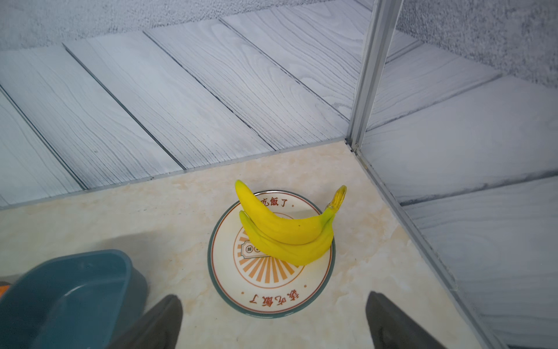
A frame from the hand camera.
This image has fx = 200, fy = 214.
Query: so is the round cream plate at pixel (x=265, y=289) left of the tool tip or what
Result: yep
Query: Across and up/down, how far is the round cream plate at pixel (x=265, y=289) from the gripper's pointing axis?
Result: left by 0.015 metres, down by 0.159 metres
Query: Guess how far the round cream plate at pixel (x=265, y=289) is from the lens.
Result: approx. 0.277 metres
